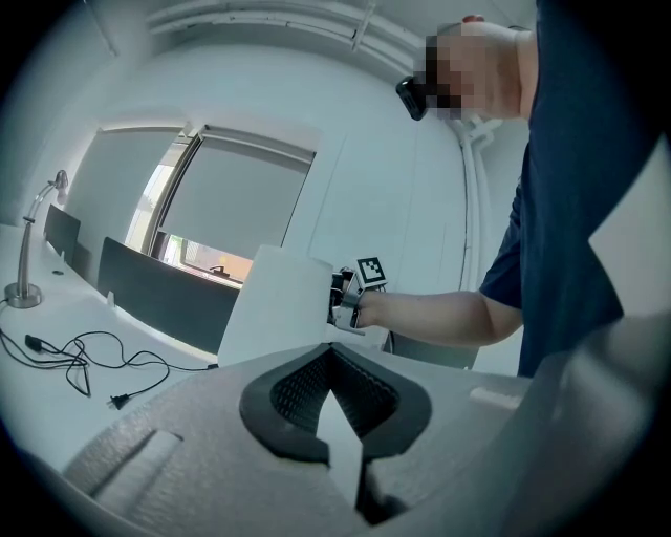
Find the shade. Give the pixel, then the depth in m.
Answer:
(275, 305), 0.191 m

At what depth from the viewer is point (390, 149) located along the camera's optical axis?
29.42 inches

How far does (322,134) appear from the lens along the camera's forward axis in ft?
2.083

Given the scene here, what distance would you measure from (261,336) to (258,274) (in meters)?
0.081

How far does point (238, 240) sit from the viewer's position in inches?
28.23

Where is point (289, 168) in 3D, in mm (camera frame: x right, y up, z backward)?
(-251, 555, -790)

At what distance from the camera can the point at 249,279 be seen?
0.196 m

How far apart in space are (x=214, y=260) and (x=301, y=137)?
36.93 inches

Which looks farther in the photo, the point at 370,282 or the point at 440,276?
the point at 440,276

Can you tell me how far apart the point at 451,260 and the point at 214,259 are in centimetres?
154.0

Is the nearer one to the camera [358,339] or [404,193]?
[358,339]

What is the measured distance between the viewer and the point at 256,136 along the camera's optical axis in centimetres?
70.0

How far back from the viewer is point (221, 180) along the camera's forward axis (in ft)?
2.287

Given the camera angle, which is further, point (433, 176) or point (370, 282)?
point (433, 176)

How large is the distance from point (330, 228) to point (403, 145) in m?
0.740

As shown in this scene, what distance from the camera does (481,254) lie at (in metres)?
0.885

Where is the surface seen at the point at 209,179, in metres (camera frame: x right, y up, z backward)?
(-0.697, 0.485, -0.678)

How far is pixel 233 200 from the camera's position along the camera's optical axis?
71.5cm
